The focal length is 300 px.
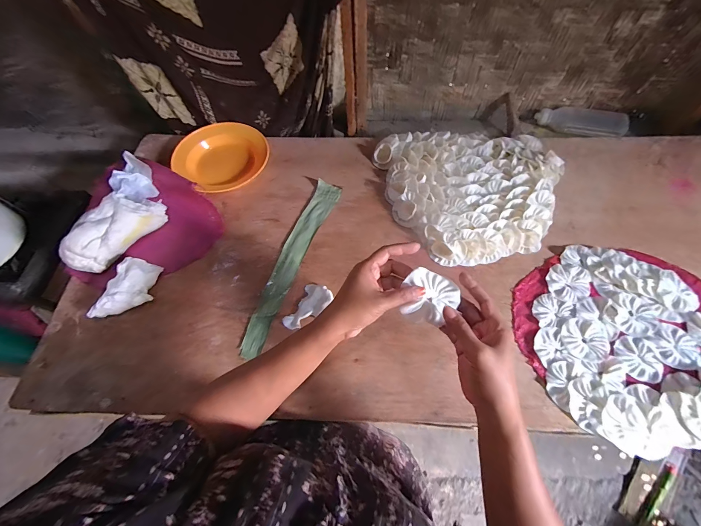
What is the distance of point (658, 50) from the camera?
71.5cm

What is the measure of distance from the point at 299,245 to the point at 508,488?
1.657ft

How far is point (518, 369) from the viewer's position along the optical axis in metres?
0.515

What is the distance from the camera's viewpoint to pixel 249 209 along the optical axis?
0.691 m

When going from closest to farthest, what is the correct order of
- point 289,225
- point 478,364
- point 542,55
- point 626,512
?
point 478,364 < point 289,225 < point 542,55 < point 626,512

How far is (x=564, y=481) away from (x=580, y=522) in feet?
0.425

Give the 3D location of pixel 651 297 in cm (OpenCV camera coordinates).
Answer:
(54.9, 6.3, 54.9)

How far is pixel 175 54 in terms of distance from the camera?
63.3cm

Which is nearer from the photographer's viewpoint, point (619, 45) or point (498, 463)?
point (498, 463)

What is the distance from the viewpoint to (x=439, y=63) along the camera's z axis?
784 mm

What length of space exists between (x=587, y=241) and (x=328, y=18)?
67.5 cm

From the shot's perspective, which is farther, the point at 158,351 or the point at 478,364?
the point at 158,351

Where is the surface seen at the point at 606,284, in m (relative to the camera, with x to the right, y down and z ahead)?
(0.487, 0.041, 0.572)

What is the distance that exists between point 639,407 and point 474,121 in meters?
0.791

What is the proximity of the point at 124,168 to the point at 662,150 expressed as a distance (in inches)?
49.55

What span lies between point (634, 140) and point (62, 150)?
1.714 m

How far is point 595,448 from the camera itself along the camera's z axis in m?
1.214

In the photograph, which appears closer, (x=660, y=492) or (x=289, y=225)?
(x=289, y=225)

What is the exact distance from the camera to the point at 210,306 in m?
0.585

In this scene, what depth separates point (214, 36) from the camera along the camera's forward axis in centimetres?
60.8

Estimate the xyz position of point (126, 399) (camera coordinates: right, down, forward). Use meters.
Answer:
(-0.375, 0.228, 0.505)

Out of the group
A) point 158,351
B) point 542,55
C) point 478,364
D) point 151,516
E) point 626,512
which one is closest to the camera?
point 151,516

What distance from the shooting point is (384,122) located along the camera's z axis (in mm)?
933
